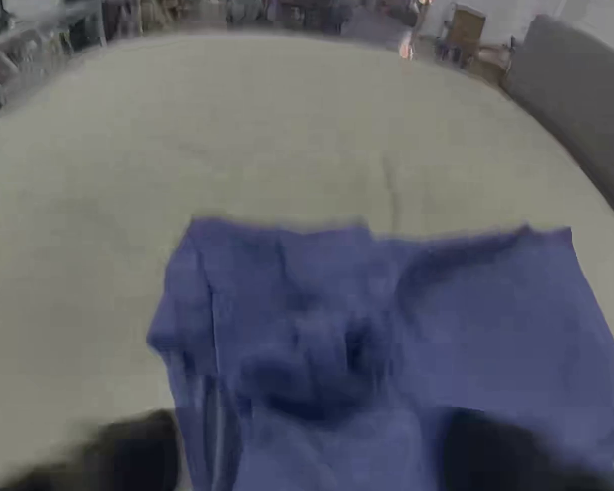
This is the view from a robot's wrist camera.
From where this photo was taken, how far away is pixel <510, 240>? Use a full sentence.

From the viewpoint of this photo, pixel <510, 240> is 32.4 cm away.

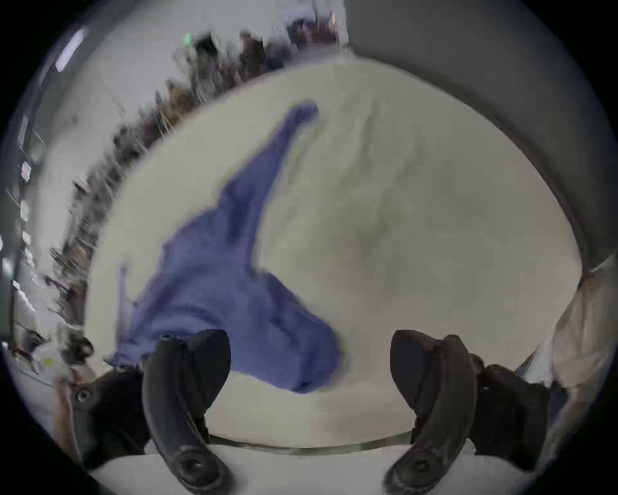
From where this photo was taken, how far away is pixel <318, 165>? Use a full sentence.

From the viewpoint of this photo, pixel <318, 165> is 32.1 cm away.

